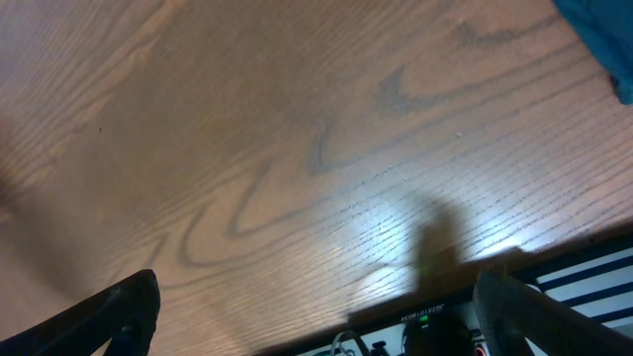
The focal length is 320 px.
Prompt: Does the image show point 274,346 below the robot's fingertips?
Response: yes

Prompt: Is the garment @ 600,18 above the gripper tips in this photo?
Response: yes

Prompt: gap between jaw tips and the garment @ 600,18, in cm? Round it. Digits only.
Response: 27

